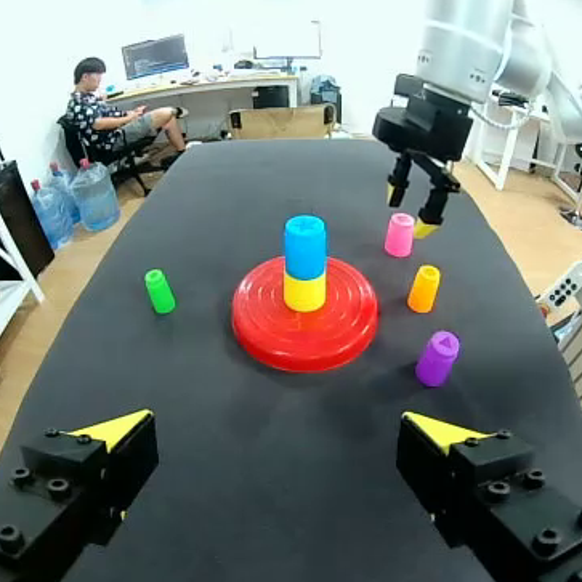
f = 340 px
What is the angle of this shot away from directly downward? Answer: about 47 degrees
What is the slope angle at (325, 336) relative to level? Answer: about 4 degrees
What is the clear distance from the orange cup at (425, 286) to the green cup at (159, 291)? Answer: about 293 millimetres
